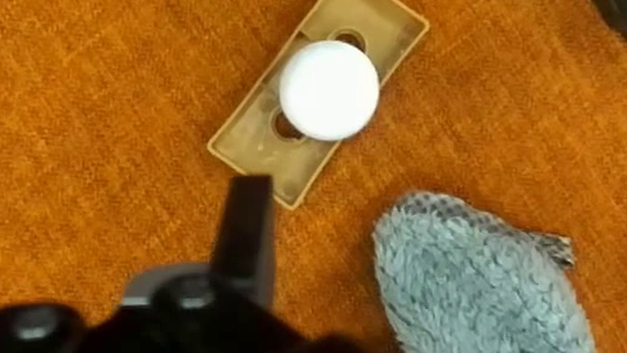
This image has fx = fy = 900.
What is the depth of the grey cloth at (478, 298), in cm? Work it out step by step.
Real size: about 6.8 cm
Opposite edges: (383, 309), (573, 289)
Size in the image = sqrt((573 - 383)^2 + (309 - 289)^2) = 191 px
Depth = focal length * real size / size in the image = 900 * 6.8 / 191 = 32.0 cm
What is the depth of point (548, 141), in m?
0.362
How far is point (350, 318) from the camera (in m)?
0.355
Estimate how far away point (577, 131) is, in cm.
36.3
